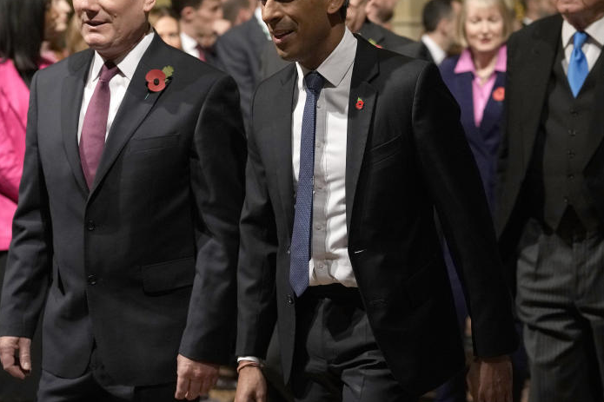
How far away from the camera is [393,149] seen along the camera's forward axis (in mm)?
2604

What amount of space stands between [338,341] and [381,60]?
618 mm

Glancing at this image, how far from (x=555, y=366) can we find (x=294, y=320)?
130 centimetres

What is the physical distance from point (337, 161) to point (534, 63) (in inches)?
51.4

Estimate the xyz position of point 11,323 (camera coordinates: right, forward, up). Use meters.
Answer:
(-0.70, 2.95, -0.29)

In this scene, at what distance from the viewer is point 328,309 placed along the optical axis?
2.66m

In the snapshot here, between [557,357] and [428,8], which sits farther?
[428,8]

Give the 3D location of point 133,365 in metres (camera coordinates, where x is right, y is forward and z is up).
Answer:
(-0.38, 2.78, -0.37)

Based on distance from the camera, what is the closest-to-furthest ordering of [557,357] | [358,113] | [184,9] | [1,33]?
[358,113] < [557,357] < [1,33] < [184,9]

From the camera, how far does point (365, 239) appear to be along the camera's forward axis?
102 inches

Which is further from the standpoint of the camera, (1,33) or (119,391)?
(1,33)

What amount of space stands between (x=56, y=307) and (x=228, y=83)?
0.66 meters

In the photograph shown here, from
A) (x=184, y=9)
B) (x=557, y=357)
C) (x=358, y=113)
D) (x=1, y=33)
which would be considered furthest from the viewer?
(x=184, y=9)

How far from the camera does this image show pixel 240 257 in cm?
277

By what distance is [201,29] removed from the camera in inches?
251

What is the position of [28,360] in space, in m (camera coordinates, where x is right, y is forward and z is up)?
(-0.66, 2.98, -0.39)

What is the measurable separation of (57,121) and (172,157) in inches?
12.0

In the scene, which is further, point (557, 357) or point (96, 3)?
point (557, 357)

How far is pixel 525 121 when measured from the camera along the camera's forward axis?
3690 millimetres

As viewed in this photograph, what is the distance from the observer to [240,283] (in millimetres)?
2744

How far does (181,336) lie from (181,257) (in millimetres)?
183

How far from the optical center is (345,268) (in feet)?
8.61

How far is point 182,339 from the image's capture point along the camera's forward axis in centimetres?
280
